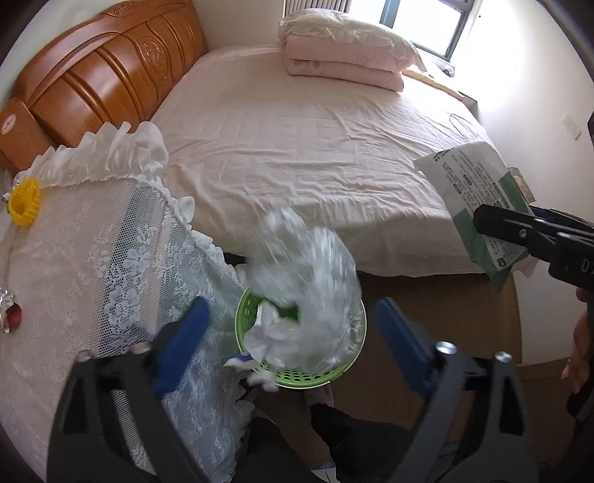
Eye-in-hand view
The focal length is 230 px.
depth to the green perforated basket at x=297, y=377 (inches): 16.9
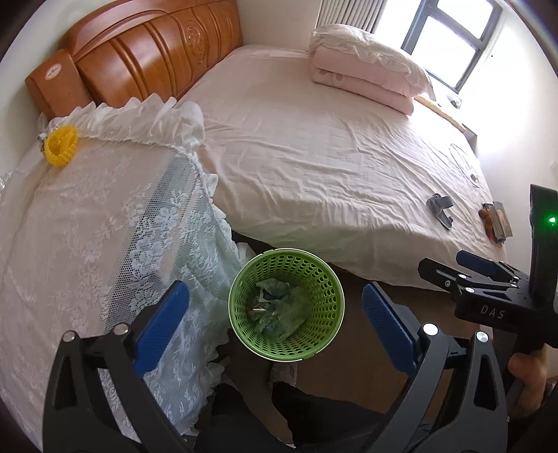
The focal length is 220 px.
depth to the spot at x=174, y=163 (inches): 10.0
